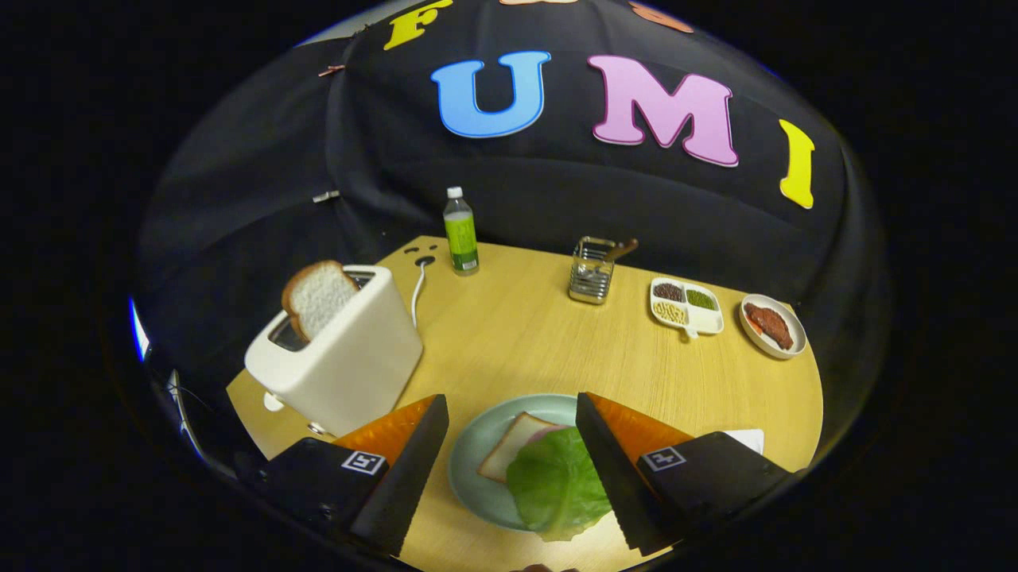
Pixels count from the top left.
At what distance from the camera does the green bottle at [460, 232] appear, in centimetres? ~52.4 cm
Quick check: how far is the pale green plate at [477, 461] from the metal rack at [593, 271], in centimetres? ~39.1 cm
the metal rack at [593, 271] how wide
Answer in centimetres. ~7.6 cm
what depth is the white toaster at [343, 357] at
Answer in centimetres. ~21.0 cm
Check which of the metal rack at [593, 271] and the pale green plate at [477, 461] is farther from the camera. The metal rack
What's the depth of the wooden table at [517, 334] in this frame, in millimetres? ~430 mm
